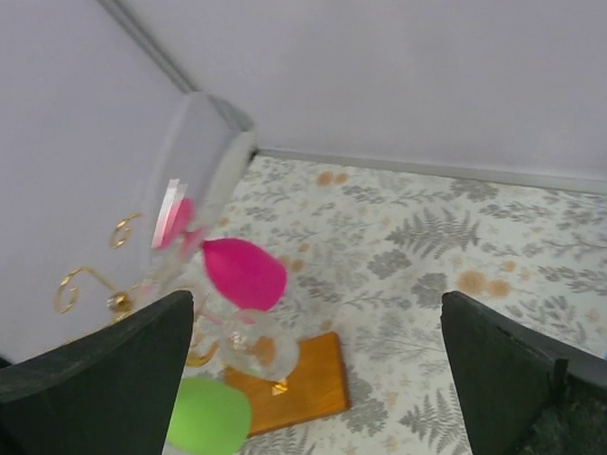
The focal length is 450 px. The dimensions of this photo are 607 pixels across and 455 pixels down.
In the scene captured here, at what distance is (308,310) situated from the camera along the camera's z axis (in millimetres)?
767

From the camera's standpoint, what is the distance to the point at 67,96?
0.81 meters

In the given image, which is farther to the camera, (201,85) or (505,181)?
(201,85)

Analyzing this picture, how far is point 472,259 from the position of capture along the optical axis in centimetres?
66.6

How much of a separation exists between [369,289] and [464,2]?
1.413ft

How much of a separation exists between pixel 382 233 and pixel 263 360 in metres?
0.37

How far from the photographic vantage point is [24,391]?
0.220ft

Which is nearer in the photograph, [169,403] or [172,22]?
[169,403]

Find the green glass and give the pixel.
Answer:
(211, 418)

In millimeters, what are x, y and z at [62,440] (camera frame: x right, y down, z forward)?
(-40, 36, 73)

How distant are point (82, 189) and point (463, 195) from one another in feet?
2.30

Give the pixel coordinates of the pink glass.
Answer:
(245, 273)

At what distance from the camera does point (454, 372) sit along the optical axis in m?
0.13

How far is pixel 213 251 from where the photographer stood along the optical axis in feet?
1.73

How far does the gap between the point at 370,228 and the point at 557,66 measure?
15.14 inches

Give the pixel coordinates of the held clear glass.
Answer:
(196, 157)

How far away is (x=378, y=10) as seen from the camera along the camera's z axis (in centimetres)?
57.7

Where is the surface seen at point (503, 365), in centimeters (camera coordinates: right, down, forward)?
(4.4, 3.1, 9.6)

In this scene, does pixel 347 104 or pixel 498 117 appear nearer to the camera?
pixel 498 117

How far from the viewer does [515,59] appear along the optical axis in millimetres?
538
